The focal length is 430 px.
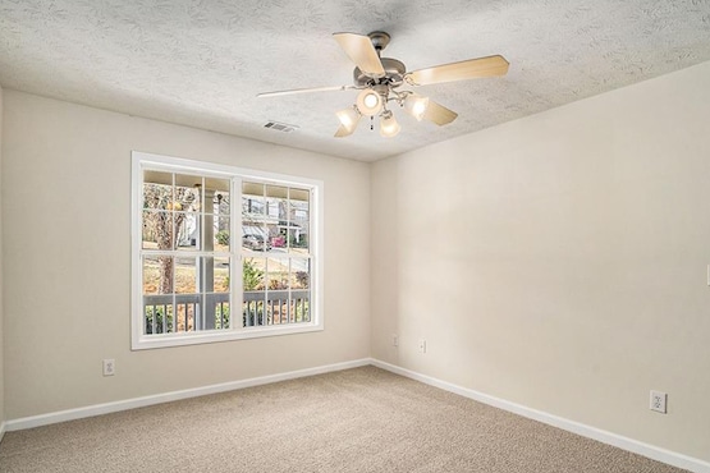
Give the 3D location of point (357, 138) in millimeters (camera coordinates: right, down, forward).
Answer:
(25, -964, 4281)

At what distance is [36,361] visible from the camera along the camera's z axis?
3.18 meters

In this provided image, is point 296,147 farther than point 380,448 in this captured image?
Yes

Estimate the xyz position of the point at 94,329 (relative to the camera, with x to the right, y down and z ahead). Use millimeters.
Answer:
(-2106, 751, 3438)

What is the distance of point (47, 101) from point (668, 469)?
4968 millimetres

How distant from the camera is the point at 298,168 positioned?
471cm

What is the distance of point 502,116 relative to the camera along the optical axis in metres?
3.64

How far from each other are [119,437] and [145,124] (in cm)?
251

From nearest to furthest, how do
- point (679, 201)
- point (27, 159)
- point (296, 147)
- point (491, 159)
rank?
1. point (679, 201)
2. point (27, 159)
3. point (491, 159)
4. point (296, 147)

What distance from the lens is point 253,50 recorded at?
251 cm

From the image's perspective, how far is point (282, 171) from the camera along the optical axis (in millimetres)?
4579

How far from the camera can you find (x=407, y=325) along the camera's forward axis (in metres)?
4.72

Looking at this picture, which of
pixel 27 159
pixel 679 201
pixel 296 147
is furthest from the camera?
pixel 296 147

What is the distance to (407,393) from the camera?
4058mm

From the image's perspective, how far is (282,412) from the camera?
351cm

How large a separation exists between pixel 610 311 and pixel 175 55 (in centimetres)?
332

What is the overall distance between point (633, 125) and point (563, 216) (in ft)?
2.52

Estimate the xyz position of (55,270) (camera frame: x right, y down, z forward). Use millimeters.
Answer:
(-2302, 263, 3292)

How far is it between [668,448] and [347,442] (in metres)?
2.06

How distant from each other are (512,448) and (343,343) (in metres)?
2.43

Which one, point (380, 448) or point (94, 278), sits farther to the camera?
point (94, 278)

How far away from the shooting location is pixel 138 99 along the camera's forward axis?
3292 millimetres

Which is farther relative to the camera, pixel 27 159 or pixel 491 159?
pixel 491 159
